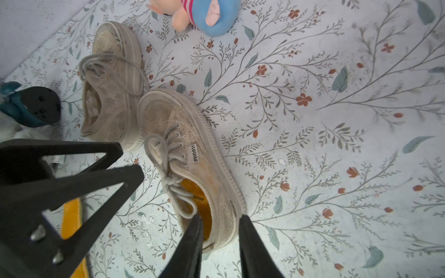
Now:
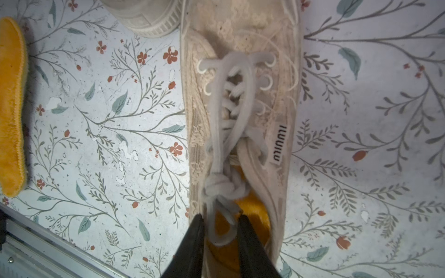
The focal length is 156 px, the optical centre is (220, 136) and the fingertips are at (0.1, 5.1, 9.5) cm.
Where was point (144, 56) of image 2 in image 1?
[137, 160]
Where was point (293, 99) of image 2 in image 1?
[193, 133]
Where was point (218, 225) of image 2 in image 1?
[183, 207]
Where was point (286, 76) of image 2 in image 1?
[186, 126]
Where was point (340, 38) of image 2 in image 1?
[213, 94]
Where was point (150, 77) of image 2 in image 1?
[144, 168]
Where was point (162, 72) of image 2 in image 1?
[148, 161]
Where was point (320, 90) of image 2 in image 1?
[219, 118]
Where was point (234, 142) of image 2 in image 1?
[165, 164]
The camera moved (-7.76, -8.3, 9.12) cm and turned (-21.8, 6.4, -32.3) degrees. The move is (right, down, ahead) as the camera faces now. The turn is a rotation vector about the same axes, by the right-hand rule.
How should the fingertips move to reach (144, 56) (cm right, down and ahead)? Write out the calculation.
Same point in image 1: (137, 160)
Lens distortion: small
With the camera's turn undone = (137, 160) rotated by (21.8, -6.4, 32.3) degrees = (124, 41)
Disparity in x = 124 - 144 = -20 px
Pixels from centre = 124 - 220 = -96 px
Depth = (focal length * move right - pixels from centre * move ahead) / disparity = (156 * (-7.76) - (-96) * 9.12) / (-20) = (-1210.56 - (-875.52)) / (-20) = -335.04 / (-20) = 16.8 cm
Right of the camera: about -8.2 cm
Down from the camera: about -7.9 cm
Offset = (right, down, depth) - fingertips = (-8.2, -7.9, 16.8) - (0.1, 5.1, 9.5) = (-8.3, -13.0, 7.3) cm
If I closed now, would that point be between the fingertips? no
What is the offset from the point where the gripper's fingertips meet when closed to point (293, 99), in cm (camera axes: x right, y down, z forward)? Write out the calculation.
Same point in image 1: (193, 133)
Lens distortion: small
With the camera's turn undone = (193, 133) rotated by (21.8, -6.4, 32.3) degrees = (196, 51)
Disparity in x = 196 - 293 = -97 px
Pixels from centre = 196 - 220 = -24 px
Depth = (focal length * move right - pixels from centre * move ahead) / disparity = (156 * (-7.76) - (-24) * 9.12) / (-97) = (-1210.56 - (-218.88)) / (-97) = -991.68 / (-97) = 10.2 cm
Right of the camera: about 4.8 cm
Down from the camera: about -2.2 cm
Offset = (right, down, depth) - fingertips = (4.8, -2.2, 10.2) - (0.1, 5.1, 9.5) = (4.7, -7.3, 0.7) cm
If I closed now, would that point be between the fingertips? no
